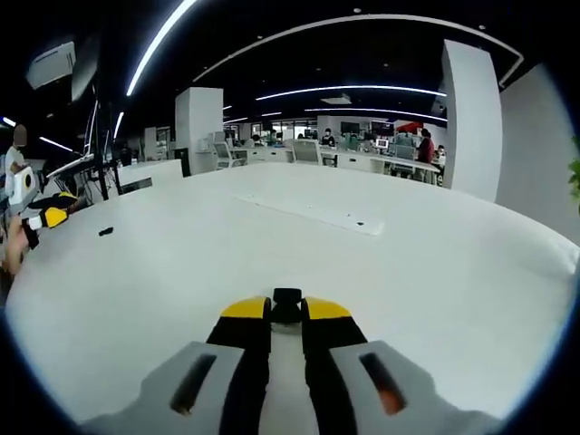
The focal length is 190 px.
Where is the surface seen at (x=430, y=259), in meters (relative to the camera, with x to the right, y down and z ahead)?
(0.182, 0.055, 0.192)

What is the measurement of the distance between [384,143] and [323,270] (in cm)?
441.7

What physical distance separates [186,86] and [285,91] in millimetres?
2666

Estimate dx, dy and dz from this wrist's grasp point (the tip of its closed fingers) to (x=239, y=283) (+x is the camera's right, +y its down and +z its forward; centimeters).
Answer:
(-5.8, 0.7, 4.1)

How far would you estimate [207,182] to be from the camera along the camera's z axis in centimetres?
57.8

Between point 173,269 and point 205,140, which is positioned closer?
point 173,269

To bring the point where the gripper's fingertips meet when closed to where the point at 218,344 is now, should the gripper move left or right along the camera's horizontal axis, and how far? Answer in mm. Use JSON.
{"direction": "left", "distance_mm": 41}

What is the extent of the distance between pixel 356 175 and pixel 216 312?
0.68m

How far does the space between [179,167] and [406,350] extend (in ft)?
7.58

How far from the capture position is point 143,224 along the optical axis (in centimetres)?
27.6

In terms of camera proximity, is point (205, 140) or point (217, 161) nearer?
point (217, 161)

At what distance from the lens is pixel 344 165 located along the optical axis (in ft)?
7.14

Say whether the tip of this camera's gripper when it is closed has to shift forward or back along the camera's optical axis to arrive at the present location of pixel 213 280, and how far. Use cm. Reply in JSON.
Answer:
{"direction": "forward", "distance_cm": 4.1}

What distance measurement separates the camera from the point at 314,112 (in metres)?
4.75

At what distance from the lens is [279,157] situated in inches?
106.27

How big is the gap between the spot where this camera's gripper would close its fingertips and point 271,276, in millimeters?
59

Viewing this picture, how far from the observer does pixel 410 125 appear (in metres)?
3.86

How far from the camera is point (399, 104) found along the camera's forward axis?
3764mm

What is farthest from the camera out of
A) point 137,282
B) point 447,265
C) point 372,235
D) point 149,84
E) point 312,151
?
point 149,84

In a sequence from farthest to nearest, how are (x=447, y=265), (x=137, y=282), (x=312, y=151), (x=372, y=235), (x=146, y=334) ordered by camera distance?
(x=312, y=151)
(x=372, y=235)
(x=447, y=265)
(x=137, y=282)
(x=146, y=334)

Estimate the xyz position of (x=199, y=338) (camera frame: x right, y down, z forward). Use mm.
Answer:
(-65, 88, 107)

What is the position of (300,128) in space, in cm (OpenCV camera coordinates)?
(31.5, -249.8, 499.0)

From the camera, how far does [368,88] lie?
3.54 meters

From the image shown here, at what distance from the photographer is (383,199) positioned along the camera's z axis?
1.336ft

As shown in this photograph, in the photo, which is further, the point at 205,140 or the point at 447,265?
the point at 205,140

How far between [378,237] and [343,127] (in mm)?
5142

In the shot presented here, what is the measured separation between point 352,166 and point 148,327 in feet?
7.55
